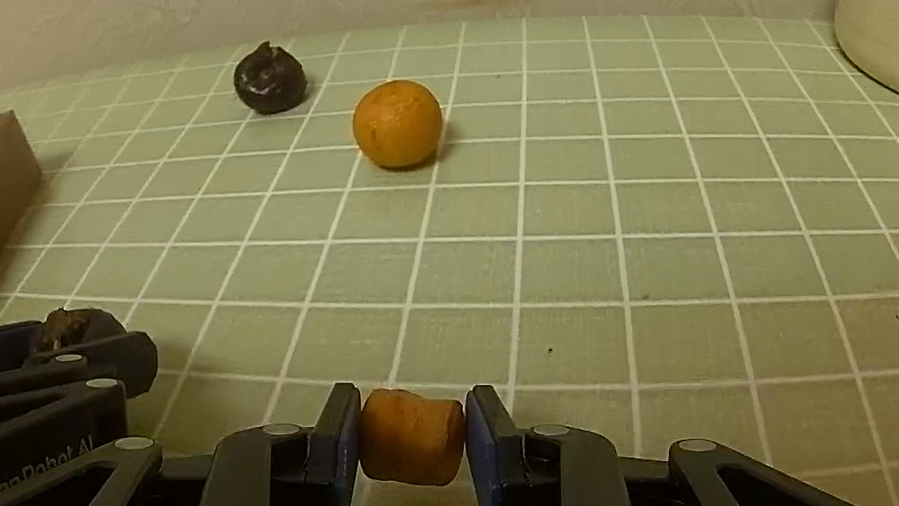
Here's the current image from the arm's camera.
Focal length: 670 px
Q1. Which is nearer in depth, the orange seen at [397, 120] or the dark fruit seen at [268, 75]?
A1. The orange

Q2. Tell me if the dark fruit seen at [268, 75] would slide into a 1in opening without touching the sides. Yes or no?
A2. No

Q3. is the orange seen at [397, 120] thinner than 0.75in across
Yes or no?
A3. No

